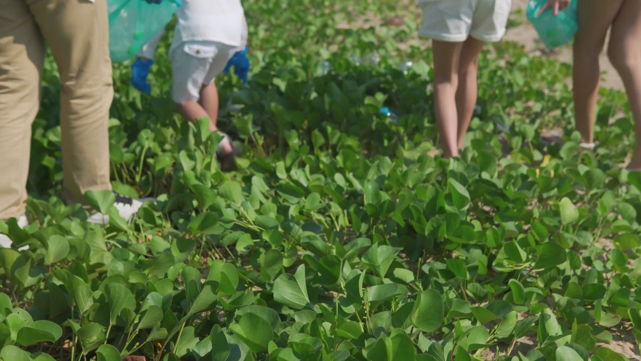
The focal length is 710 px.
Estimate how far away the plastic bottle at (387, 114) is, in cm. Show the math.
Edges: (379, 108), (397, 121)
True size: about 12.0 cm
Size in the image = sqrt((397 - 379)^2 + (121 - 108)^2) = 22 px
Distance = focal length * true size / size in the image = 710 * 12.0 / 22 = 387.3 cm
